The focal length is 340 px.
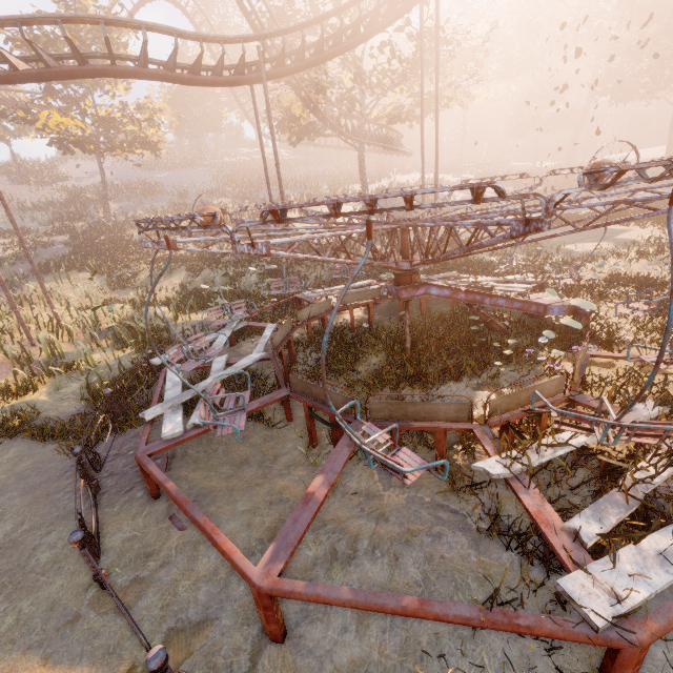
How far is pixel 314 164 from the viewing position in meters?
66.1

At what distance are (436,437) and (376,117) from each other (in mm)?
32678

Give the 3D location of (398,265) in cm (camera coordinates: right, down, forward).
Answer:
(129, -149, 708)

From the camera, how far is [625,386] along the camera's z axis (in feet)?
21.8

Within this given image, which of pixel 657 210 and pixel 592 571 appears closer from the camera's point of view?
pixel 592 571

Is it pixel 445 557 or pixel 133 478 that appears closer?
pixel 445 557

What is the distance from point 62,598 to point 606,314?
12.9m

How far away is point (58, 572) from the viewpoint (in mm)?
4582

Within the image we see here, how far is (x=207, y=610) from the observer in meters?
3.97

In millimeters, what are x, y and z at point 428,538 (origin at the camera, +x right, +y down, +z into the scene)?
(1174, 2582, 4293)

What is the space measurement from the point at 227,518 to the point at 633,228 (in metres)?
23.4

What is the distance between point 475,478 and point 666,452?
222cm

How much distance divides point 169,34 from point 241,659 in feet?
51.8

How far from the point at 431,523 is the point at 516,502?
1212 mm

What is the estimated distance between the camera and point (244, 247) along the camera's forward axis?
321 centimetres

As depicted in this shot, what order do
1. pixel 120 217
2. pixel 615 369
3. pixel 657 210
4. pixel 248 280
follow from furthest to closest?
1. pixel 120 217
2. pixel 248 280
3. pixel 615 369
4. pixel 657 210

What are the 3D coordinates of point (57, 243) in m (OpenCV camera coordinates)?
(-22.67, -7.56, 27.33)

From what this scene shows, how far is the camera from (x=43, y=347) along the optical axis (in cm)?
1100

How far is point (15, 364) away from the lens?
11711 millimetres

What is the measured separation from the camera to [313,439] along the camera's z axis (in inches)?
255

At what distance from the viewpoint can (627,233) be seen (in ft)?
57.3

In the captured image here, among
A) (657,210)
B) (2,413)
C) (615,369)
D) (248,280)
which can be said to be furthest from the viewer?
(248,280)

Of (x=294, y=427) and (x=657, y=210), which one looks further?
(x=294, y=427)
